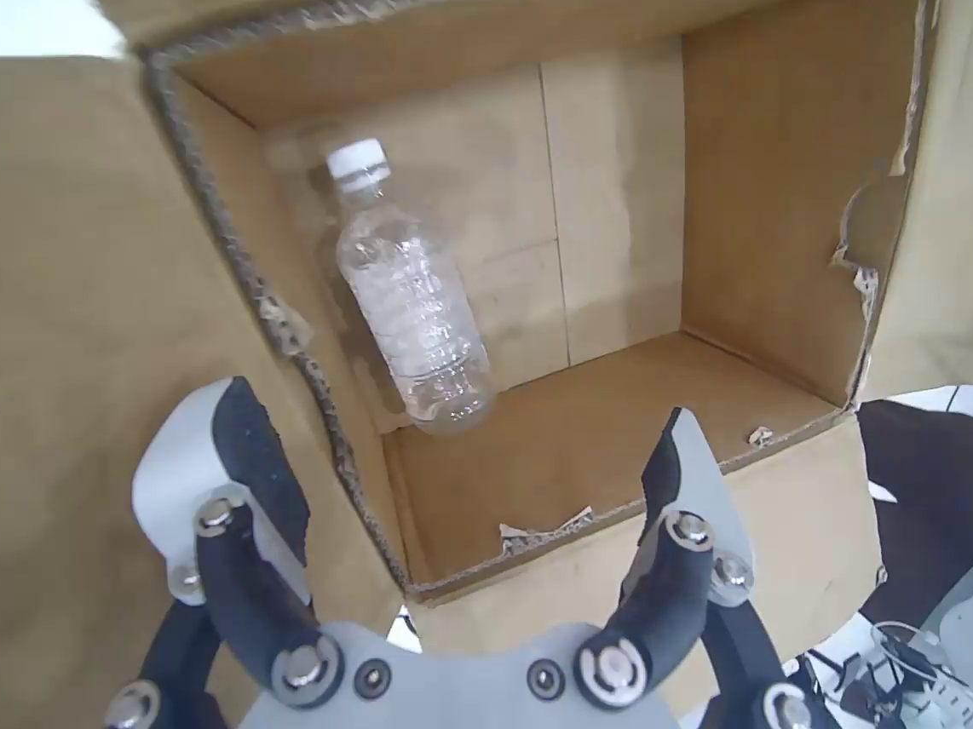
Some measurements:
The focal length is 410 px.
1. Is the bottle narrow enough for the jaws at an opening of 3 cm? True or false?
false
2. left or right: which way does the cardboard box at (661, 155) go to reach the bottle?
left
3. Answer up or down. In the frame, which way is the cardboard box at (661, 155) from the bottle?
up
